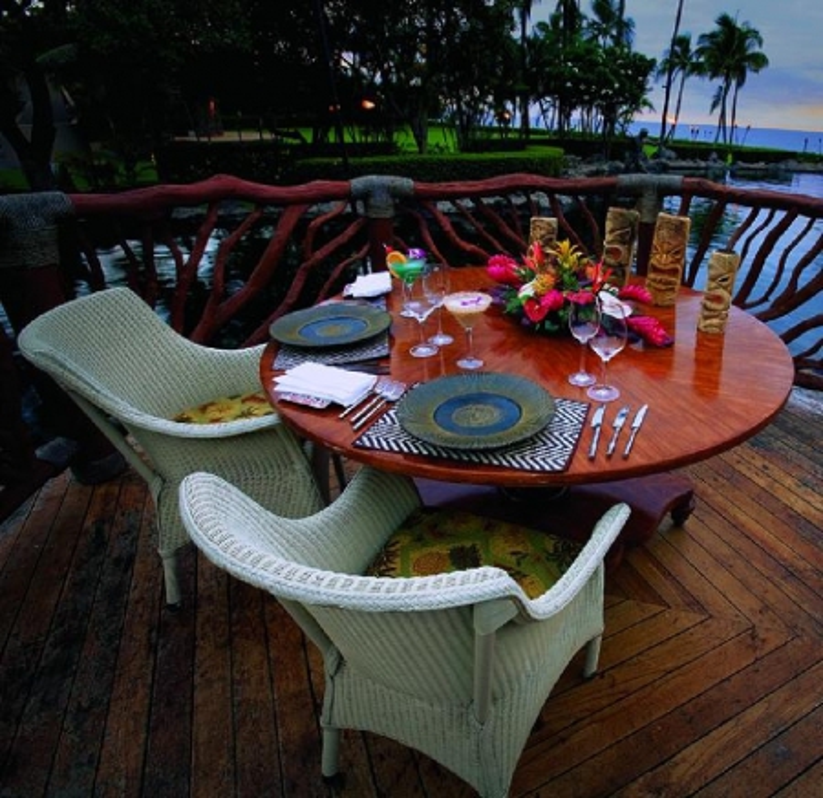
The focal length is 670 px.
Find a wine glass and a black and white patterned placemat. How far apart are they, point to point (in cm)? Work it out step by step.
Wine glass: at (608, 345), depth ≈ 136.6 cm
Black and white patterned placemat: at (511, 456), depth ≈ 119.6 cm
Difference in the image plane ≈ 31.0 cm
Depth difference = 136.6 − 119.6 = 17.0 cm
Distance = √(difference in the image plane² + depth difference²) = √(31.0² + 17.0²) = 35.4 cm
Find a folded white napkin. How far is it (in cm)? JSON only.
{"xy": [326, 383], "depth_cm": 143.6}
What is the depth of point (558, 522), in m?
1.69
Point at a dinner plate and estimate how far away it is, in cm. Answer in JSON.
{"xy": [476, 410], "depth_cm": 130.7}
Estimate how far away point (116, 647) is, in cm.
163.0
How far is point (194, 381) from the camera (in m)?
1.98
